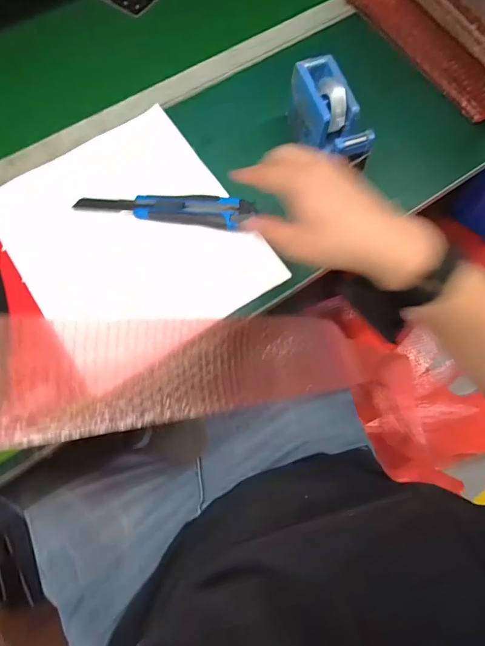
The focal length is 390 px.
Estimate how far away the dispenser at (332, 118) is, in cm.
45.8
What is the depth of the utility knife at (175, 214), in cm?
46.0
